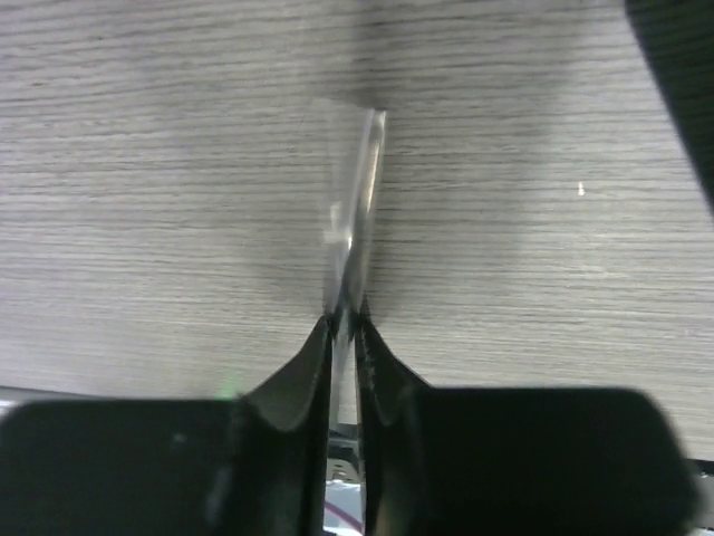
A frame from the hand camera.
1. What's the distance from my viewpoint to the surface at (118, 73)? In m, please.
approximately 0.08m
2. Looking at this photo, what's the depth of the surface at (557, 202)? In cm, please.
approximately 9cm
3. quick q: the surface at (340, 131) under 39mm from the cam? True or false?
false
